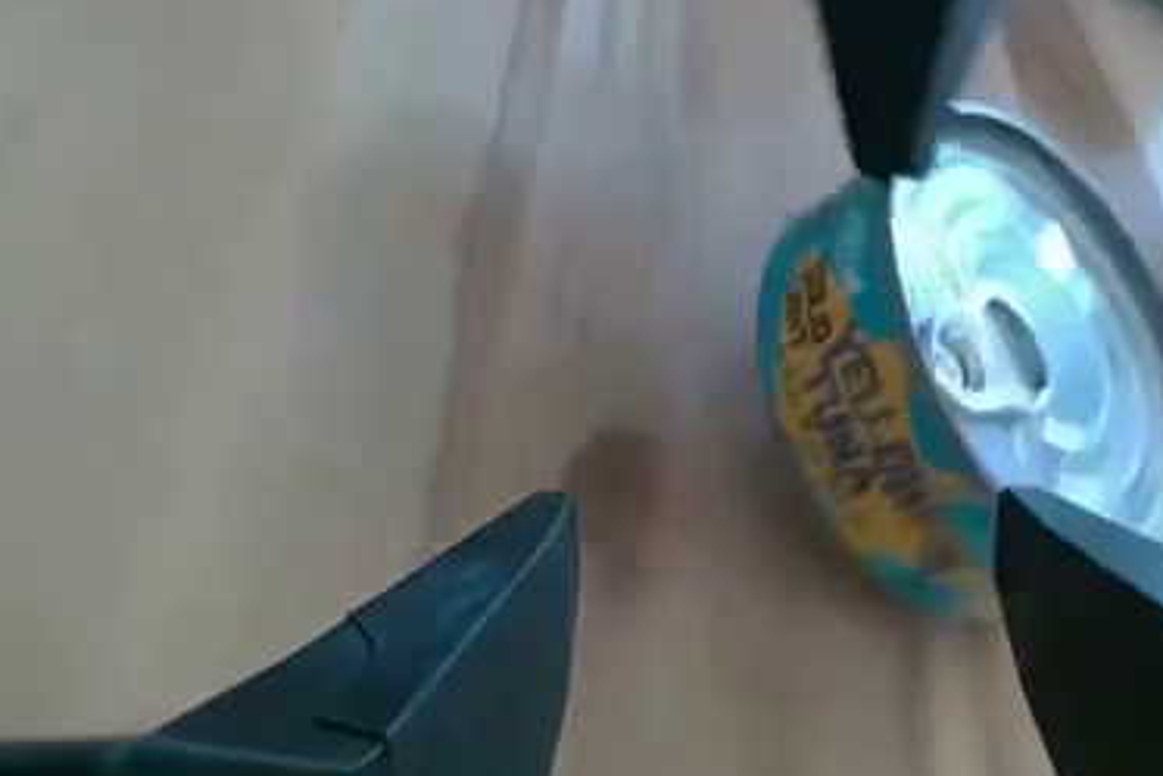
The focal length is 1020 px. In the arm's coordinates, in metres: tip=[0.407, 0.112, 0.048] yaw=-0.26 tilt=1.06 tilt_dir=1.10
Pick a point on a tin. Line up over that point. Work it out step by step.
Tin: at (958, 422)
Going straight down, the gripper lands at: (642, 707)
Offset right in the image ≈ 0.032 m
Offset up in the image ≈ 0.029 m
Image right, in the arm's axes = (cos(yaw), sin(yaw)) = (cos(-0.26), sin(-0.26)) = (0.966, -0.257)
Image up, in the arm's axes = (-sin(yaw), cos(yaw)) = (0.257, 0.966)
Move = offset right × image right + offset up × image up = 0.032 × (0.966, -0.257) + 0.029 × (0.257, 0.966) = (0.038, 0.020) m
Goal = tip + move = (0.407, 0.112) + (0.038, 0.020) = (0.445, 0.132) m
Distance to move = √(0.038² + 0.020²) = 0.043 m
Lined up before moving (within 0.02 m)? 0.043 ≥ 0.02, so no
